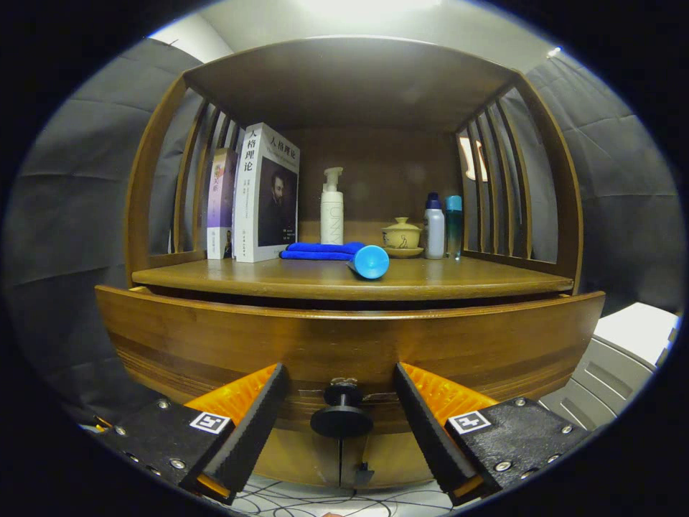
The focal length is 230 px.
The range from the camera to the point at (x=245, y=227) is 33 cm.
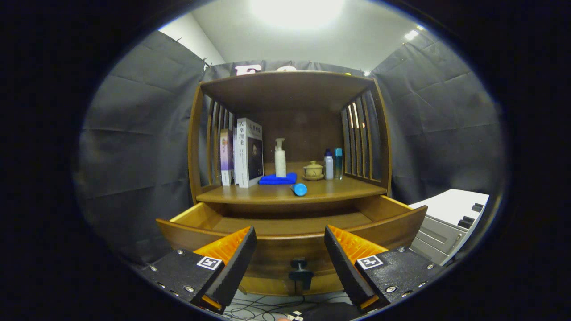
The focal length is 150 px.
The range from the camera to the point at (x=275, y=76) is 34 cm.
